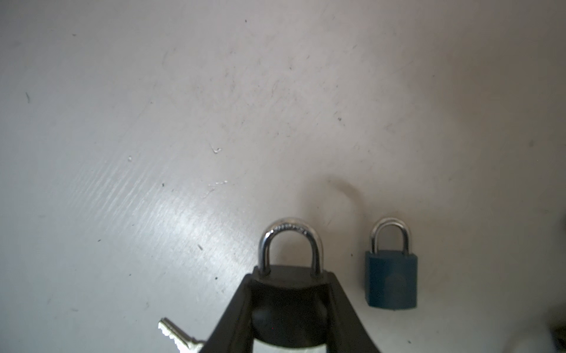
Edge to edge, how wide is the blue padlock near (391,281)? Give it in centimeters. Somewhere near 2.5 cm.
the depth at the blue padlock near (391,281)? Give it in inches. The camera is 3.9 in from the blue padlock near (391,281).
